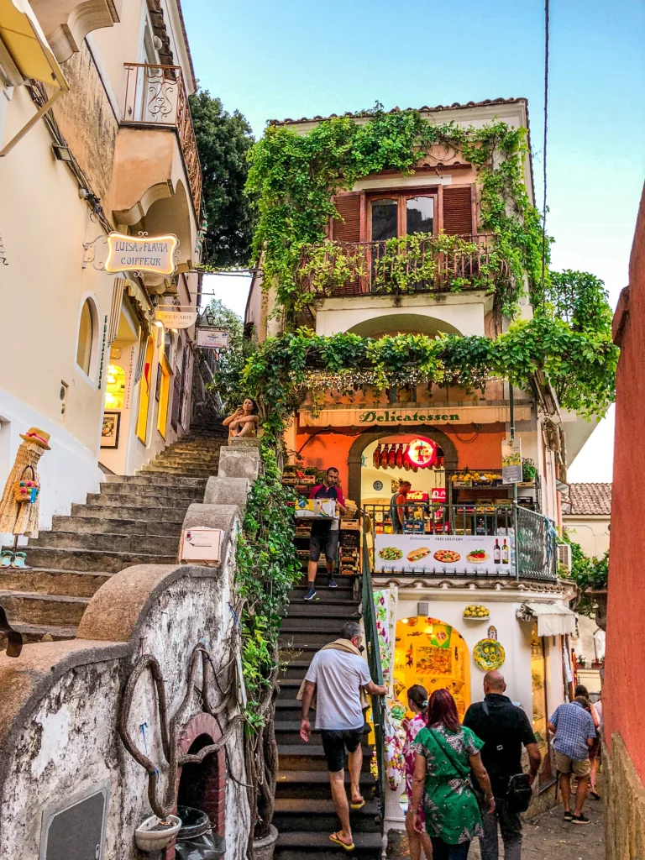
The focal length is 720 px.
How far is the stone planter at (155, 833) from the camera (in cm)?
362.7
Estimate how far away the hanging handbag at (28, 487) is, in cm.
580.1
